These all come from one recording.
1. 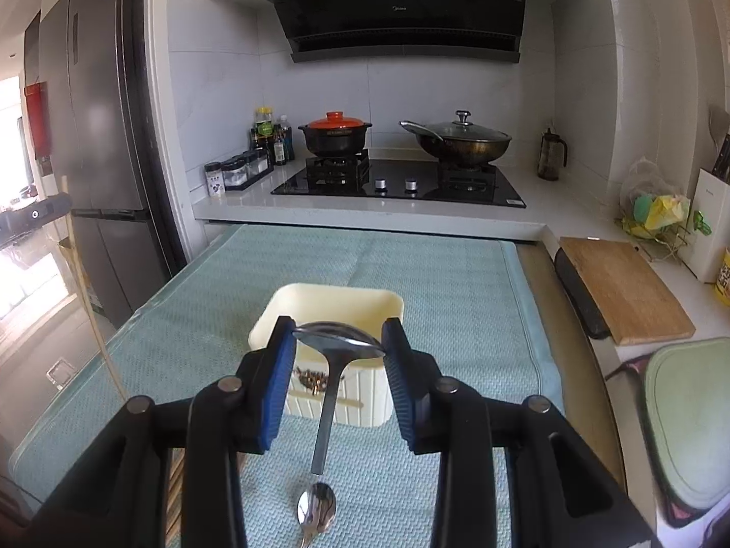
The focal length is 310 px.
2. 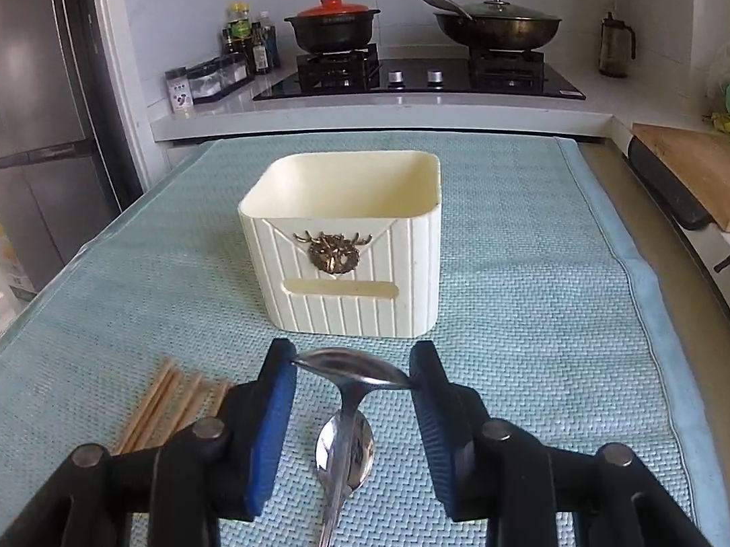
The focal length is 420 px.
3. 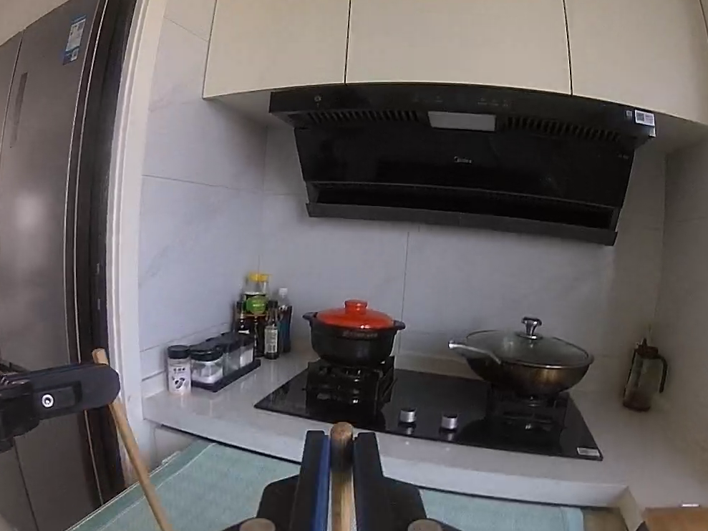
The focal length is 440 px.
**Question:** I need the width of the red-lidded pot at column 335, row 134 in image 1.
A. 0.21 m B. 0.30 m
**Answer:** A. 0.21 m

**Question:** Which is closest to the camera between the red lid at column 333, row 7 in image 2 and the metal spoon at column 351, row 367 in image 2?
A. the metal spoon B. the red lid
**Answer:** A. the metal spoon

